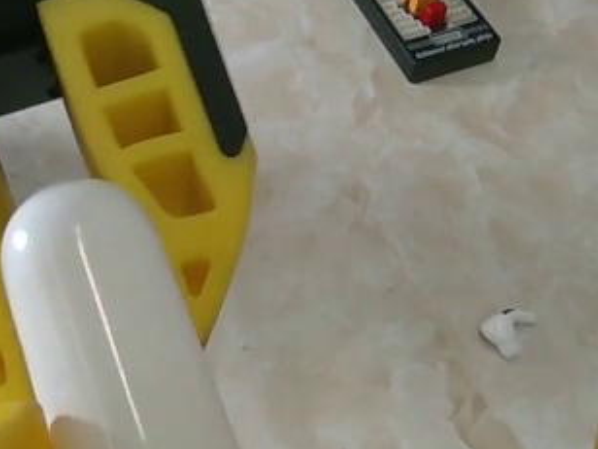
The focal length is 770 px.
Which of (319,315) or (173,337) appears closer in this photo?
(173,337)

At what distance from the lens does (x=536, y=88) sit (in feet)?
1.632

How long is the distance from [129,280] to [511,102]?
431mm

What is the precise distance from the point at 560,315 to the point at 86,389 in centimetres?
36.0

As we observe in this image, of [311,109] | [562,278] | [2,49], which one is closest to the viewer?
[2,49]

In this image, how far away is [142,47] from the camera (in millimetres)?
123

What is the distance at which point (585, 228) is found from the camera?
0.442 m

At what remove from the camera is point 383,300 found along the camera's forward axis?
409mm

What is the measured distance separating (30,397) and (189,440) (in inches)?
1.39

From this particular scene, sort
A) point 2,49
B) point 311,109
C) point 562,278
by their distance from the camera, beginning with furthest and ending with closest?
point 311,109 > point 562,278 > point 2,49

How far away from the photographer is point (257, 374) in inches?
15.09

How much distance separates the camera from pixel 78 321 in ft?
0.314

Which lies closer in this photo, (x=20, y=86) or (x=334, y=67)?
(x=20, y=86)

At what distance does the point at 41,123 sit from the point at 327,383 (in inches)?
8.87

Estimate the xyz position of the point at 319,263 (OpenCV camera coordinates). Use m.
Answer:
(0.011, 0.020, 0.417)

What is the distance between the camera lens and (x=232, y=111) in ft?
0.409

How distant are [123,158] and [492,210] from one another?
1.155 ft

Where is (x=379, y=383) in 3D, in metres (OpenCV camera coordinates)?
(0.040, 0.078, 0.385)

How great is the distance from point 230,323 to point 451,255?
0.418 ft

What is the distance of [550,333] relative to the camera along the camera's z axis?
407 millimetres

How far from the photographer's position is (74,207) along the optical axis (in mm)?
102

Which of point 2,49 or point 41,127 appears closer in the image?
point 2,49

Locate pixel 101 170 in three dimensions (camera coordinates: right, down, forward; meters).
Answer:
(-0.031, -0.009, 0.120)
